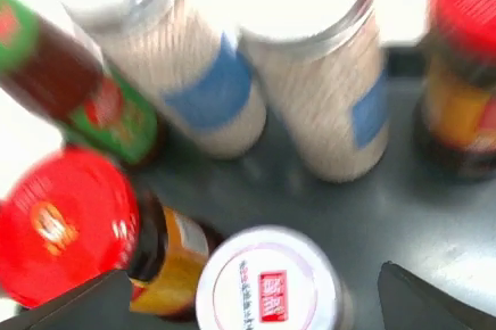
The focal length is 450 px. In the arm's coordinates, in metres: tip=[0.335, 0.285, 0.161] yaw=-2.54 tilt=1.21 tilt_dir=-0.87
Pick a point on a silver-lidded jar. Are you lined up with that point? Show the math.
Silver-lidded jar: pixel (269, 300)
Where the gripper would land if lowered straight down: (282, 294)
Error right in the picture ≈ -0.007 m
Error up in the picture ≈ -0.003 m
Picture right, in the arm's axes = (cos(yaw), sin(yaw)) = (cos(-2.54), sin(-2.54)) = (-0.824, -0.566)
Picture up, in the arm's axes = (-sin(yaw), cos(yaw)) = (0.566, -0.824)
Move = error right · picture right + error up · picture up = -0.007 · (-0.824, -0.566) + (-0.003) · (0.566, -0.824) = (0.004, 0.006) m
Goal = tip + move = (0.335, 0.285) + (0.004, 0.006) = (0.339, 0.291) m
Length of the move = √(0.004² + 0.006²) = 0.007 m
Lined up (within 0.02 m)? 0.007 < 0.02, so yes
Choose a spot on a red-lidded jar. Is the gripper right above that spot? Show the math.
Red-lidded jar: pixel (67, 228)
Where the gripper would land if lowered straight down: (282, 294)
Error right in the picture ≈ -0.077 m
Error up in the picture ≈ 0.025 m
Picture right, in the arm's axes = (cos(yaw), sin(yaw)) = (cos(-2.54), sin(-2.54)) = (-0.824, -0.566)
Picture up, in the arm's axes = (-sin(yaw), cos(yaw)) = (0.566, -0.824)
Move = error right · picture right + error up · picture up = -0.077 · (-0.824, -0.566) + 0.025 · (0.566, -0.824) = (0.078, 0.023) m
Goal = tip + move = (0.335, 0.285) + (0.078, 0.023) = (0.413, 0.308) m
Length of the move = √(0.078² + 0.023²) = 0.081 m
Lined up (within 0.02 m)? 0.081 ≥ 0.02, so no
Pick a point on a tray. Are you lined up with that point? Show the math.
Tray: pixel (471, 238)
Where the gripper would land if lowered straight down: (282, 294)
Error right in the picture ≈ 0.091 m
Error up in the picture ≈ 0.042 m
Picture right, in the arm's axes = (cos(yaw), sin(yaw)) = (cos(-2.54), sin(-2.54)) = (-0.824, -0.566)
Picture up, in the arm's axes = (-sin(yaw), cos(yaw)) = (0.566, -0.824)
Move = error right · picture right + error up · picture up = 0.091 · (-0.824, -0.566) + 0.042 · (0.566, -0.824) = (-0.051, -0.086) m
Goal = tip + move = (0.335, 0.285) + (-0.051, -0.086) = (0.284, 0.199) m
Length of the move = √((-0.051)² + (-0.086)²) = 0.100 m
Lined up (within 0.02 m)? 0.100 ≥ 0.02, so no
